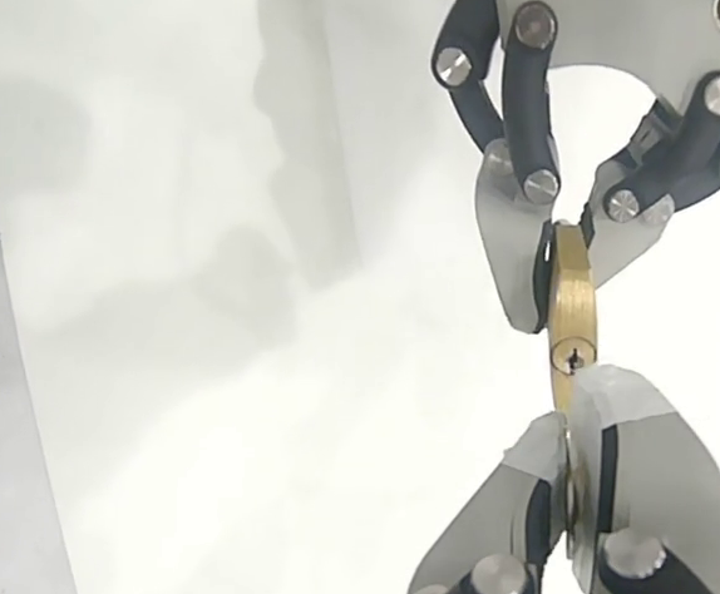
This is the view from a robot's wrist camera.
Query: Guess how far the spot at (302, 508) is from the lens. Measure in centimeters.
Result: 35.3 centimeters
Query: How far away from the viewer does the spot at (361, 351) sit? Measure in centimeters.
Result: 33.6 centimeters
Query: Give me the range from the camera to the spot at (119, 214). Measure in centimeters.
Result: 29.2 centimeters
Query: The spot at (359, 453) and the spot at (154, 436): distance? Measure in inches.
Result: 4.1 inches
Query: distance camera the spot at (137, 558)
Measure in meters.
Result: 0.336 meters
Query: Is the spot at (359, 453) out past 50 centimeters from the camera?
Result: no
